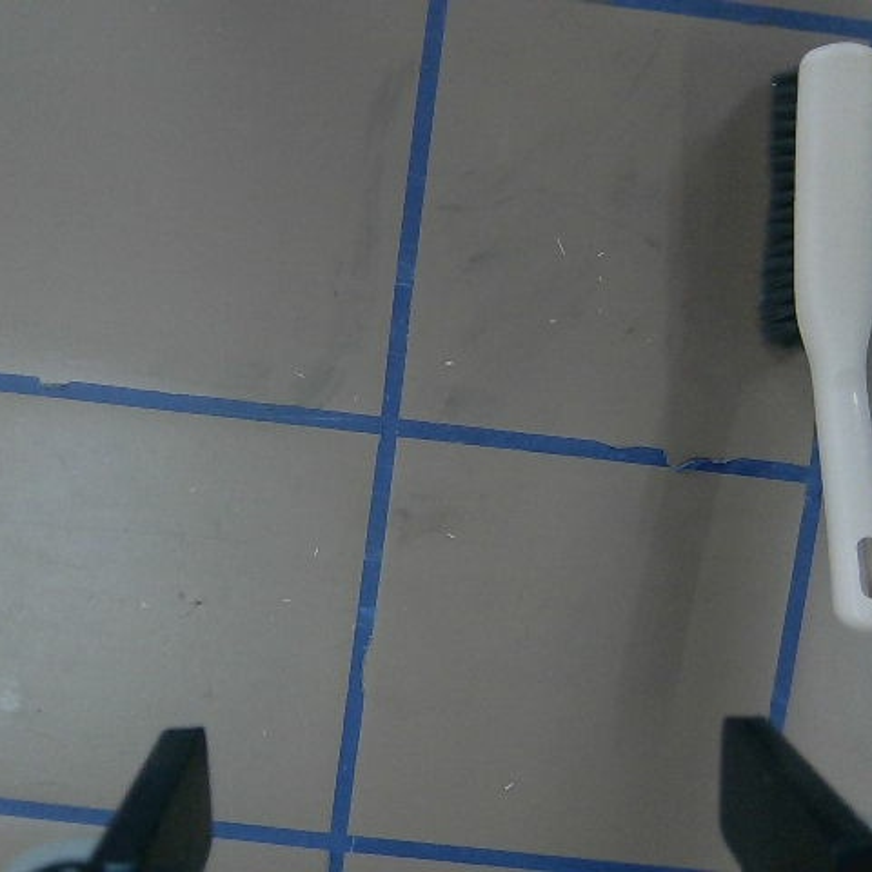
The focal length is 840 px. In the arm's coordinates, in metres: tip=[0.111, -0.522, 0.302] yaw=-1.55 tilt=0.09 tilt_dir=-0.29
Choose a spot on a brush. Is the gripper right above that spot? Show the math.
Brush: at (834, 273)
Going straight down, the gripper lands at: (409, 533)
Gap right in the image ≈ 0.205 m
Gap up in the image ≈ 0.127 m
Image right, in the arm's axes = (cos(yaw), sin(yaw)) = (cos(-1.55), sin(-1.55)) = (0.021, -1.000)
Image up, in the arm's axes = (-sin(yaw), cos(yaw)) = (1.000, 0.021)
Move = gap right * image right + gap up * image up = 0.205 * (0.021, -1.000) + 0.127 * (1.000, 0.021) = (0.131, -0.202) m
Target = tip + move = (0.111, -0.522) + (0.131, -0.202) = (0.242, -0.724) m
Distance to move = sqrt(0.131^2 + (-0.202)^2) = 0.241 m
Lined up (within 0.02 m)? 0.241 >= 0.02, so no
